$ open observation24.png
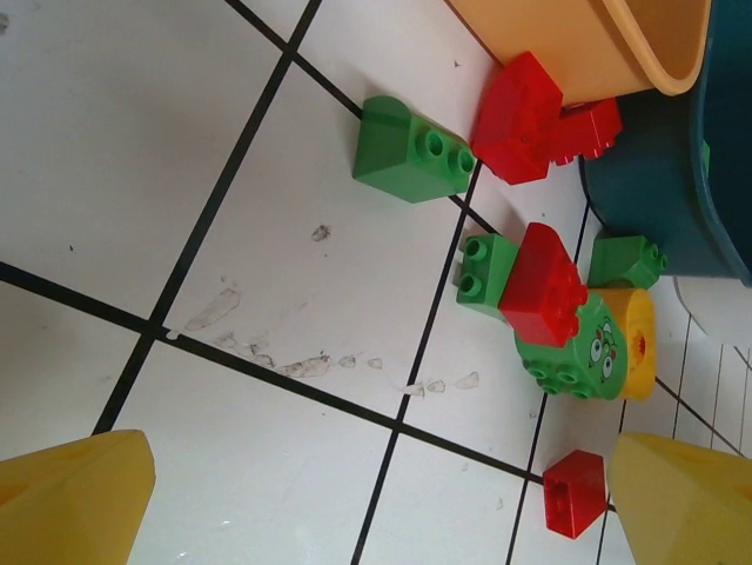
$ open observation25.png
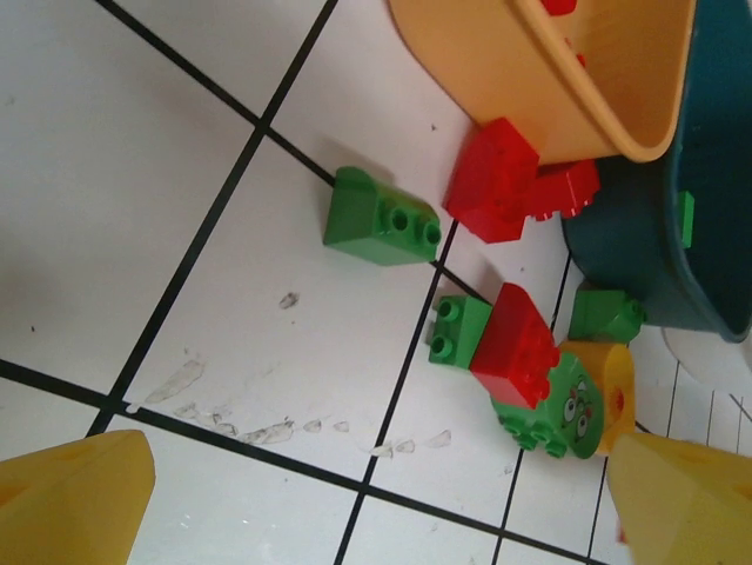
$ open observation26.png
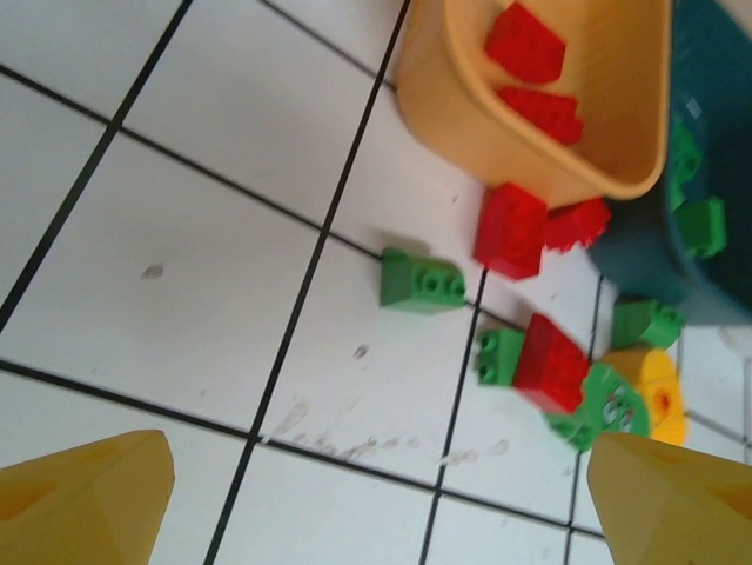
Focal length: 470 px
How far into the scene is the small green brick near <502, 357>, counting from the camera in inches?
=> ~9.8 in
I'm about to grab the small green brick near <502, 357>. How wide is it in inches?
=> ~0.9 in
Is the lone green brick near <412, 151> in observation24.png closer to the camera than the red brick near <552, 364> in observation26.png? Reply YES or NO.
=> YES
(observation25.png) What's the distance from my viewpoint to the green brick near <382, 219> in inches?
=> ~6.1 in
